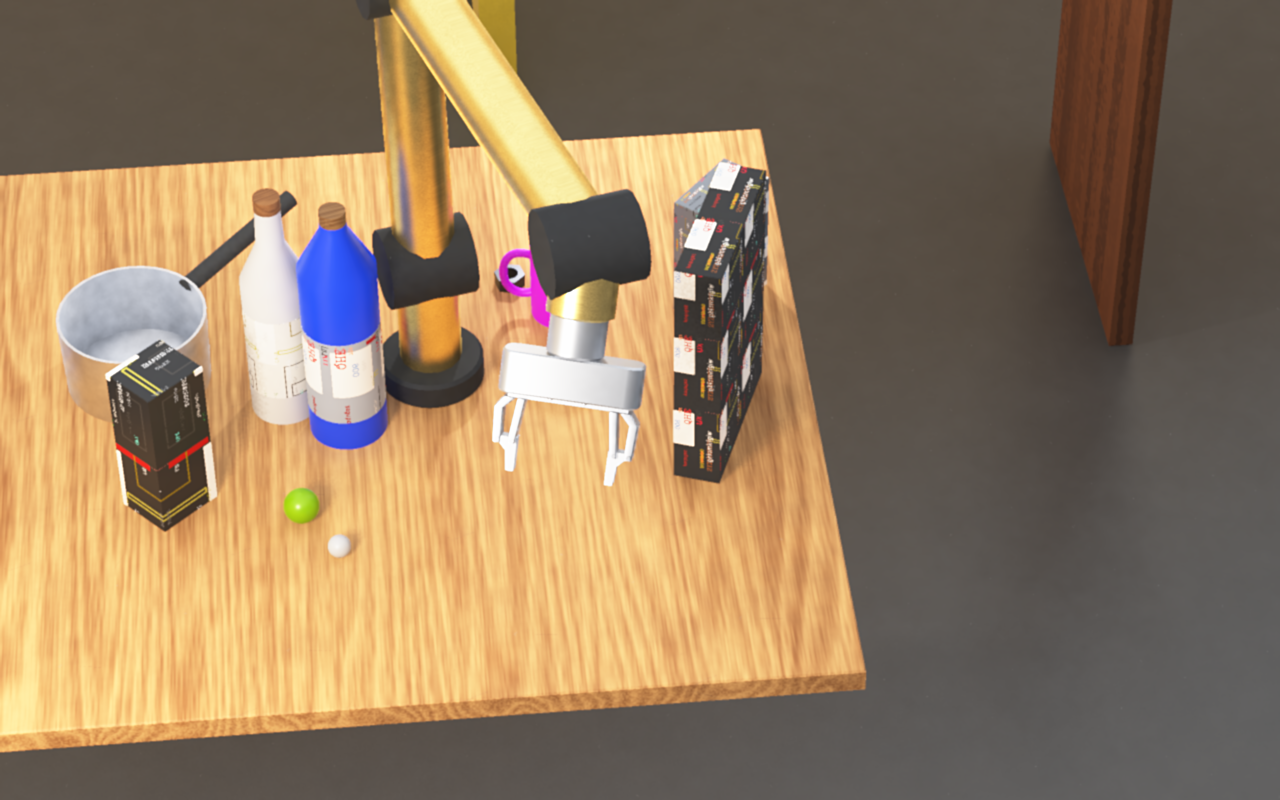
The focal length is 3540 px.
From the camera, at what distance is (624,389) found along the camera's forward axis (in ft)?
11.483

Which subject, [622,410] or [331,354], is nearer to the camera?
[622,410]

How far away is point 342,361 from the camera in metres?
3.906

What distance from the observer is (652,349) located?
4119mm

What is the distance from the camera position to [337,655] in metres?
3.757

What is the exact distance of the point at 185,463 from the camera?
3.866m

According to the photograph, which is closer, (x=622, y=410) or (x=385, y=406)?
(x=622, y=410)

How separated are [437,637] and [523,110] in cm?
59.2

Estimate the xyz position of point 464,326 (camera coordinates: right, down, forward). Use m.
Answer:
(-0.206, -0.086, 4.151)

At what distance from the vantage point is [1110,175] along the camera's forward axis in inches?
201.65

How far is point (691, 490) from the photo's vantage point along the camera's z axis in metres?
3.942

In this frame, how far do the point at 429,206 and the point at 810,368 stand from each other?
4.592 ft

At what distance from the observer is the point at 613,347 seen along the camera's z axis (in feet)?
13.523

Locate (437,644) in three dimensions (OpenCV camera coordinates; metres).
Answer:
(-0.215, 0.260, 3.768)

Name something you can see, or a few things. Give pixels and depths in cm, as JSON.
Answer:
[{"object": "pot", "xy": [139, 318], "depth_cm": 413.4}]

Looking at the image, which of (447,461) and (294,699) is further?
(447,461)

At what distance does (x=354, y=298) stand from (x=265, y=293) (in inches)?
4.44

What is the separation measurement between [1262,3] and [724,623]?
96.10 inches
